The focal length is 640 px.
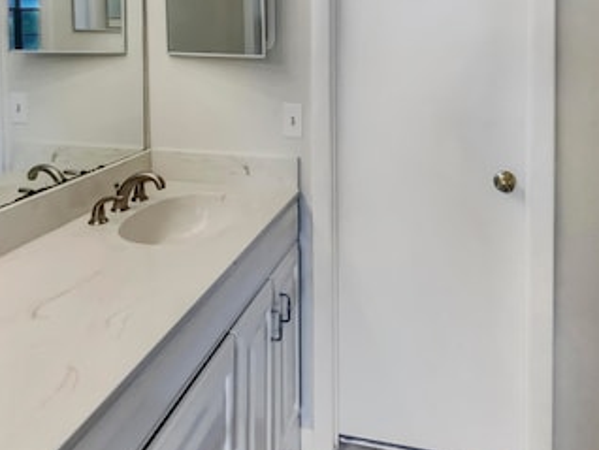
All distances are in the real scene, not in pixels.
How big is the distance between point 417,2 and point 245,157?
0.72 m

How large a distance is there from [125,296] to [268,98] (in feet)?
3.40

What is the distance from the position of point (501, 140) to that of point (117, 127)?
120cm

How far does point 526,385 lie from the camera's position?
1983 mm

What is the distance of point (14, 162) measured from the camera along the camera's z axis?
1591 millimetres

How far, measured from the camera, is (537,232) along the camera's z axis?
6.09 feet

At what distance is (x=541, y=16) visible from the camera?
68.5 inches

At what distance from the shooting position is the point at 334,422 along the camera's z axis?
218cm

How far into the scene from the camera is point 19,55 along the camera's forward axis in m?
1.62

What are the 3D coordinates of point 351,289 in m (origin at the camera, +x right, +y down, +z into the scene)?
(0.17, 0.21, 2.13)

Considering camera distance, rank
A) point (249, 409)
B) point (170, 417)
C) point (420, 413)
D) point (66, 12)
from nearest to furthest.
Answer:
point (170, 417) → point (249, 409) → point (66, 12) → point (420, 413)

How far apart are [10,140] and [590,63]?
1549 millimetres

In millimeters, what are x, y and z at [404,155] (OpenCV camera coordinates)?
(333, -223, 2009)

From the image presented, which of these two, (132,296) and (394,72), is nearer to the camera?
(132,296)

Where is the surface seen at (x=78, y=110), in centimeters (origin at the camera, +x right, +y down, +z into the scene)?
(-64, -34, 186)

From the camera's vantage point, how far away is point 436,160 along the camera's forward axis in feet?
6.50

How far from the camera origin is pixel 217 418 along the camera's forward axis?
1.32 m

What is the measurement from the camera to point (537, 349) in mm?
1904

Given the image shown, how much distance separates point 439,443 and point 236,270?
1.13 metres

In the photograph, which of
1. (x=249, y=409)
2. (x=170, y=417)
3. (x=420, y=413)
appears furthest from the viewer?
(x=420, y=413)

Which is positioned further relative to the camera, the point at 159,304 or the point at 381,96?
the point at 381,96

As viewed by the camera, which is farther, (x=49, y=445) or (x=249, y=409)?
(x=249, y=409)

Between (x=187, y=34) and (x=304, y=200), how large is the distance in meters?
0.65
